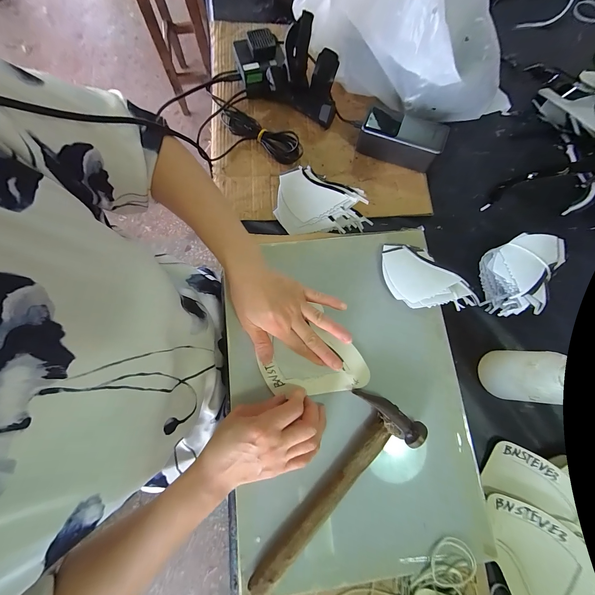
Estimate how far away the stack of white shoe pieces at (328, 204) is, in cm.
39.3
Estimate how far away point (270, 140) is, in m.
0.423
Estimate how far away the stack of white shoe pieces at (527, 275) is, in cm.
38.0
